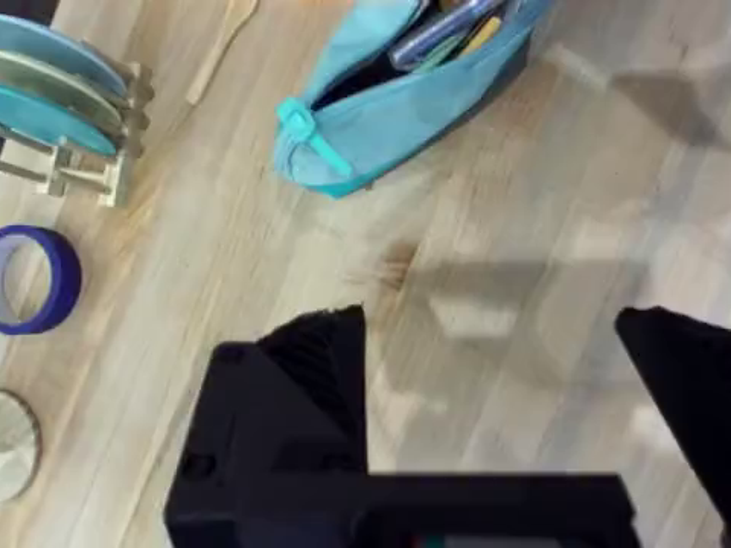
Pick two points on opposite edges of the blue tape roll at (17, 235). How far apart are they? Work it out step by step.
True size: about 9.3 cm
Edges: (26, 226), (26, 332)
Apparent size = 332 - 226 = 106 px
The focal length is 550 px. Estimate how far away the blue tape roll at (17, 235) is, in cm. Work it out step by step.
Distance = focal length * true size / apparent size = 550 * 9.3 / 106 = 48.3 cm
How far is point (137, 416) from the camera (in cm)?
47.5
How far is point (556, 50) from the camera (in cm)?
40.9
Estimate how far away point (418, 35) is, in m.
0.372
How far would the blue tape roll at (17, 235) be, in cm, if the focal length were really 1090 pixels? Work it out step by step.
Distance = focal length * true size / apparent size = 1090 * 9.3 / 106 = 95.6 cm
